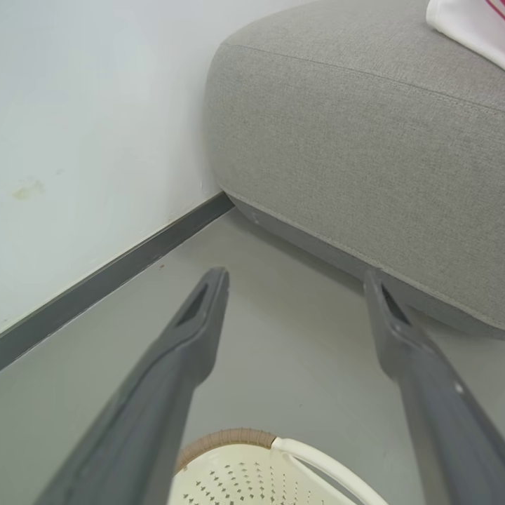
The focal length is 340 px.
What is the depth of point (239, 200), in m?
0.548
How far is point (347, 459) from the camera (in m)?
0.401
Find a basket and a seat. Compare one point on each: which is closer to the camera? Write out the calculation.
Basket: pixel (236, 466), depth ~ 29.9 cm
Seat: pixel (440, 176), depth ~ 33.3 cm
Depths: 29.9 < 33.3
Closer to the camera: basket
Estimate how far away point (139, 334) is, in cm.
51.0
